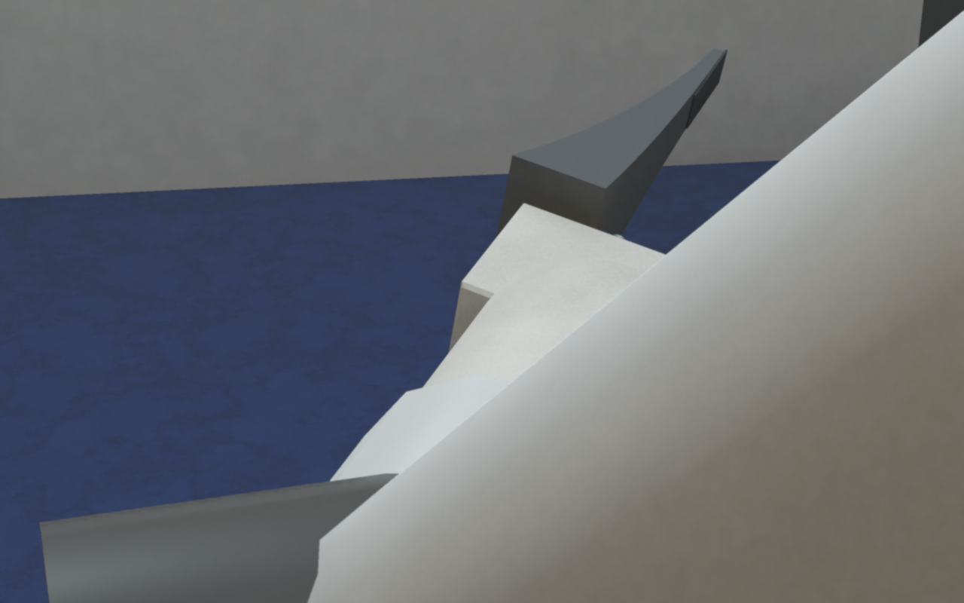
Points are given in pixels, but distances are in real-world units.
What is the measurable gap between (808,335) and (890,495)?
21 mm

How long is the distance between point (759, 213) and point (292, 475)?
206.9cm

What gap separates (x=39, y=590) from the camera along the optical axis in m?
2.031

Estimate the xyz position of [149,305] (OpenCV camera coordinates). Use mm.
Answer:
(-509, 6, 2726)

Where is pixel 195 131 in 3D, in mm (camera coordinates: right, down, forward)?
(-504, -298, 3126)

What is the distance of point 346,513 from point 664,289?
0.314 ft

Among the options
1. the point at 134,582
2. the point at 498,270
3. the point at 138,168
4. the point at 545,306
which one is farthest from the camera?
the point at 138,168

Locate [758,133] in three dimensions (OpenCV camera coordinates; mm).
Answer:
(511, -311, 3286)

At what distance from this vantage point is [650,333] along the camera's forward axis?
0.238 m

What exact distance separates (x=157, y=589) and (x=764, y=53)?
9.918 feet

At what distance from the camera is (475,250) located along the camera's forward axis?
115.14 inches

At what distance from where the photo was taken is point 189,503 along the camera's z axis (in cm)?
33.4

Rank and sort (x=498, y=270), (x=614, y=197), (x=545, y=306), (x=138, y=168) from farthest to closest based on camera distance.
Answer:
1. (x=138, y=168)
2. (x=614, y=197)
3. (x=498, y=270)
4. (x=545, y=306)

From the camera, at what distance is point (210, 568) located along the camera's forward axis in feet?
0.981

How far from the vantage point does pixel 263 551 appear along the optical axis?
304 mm

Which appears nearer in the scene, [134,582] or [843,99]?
[134,582]

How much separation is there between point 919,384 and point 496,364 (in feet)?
0.607

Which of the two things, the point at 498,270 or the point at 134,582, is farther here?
the point at 498,270

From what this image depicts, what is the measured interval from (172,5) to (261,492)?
2785 millimetres

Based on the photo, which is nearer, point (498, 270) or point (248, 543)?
point (248, 543)

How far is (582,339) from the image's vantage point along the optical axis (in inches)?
10.13

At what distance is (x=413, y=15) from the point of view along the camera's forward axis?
309.6 centimetres

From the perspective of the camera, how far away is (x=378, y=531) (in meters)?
0.285
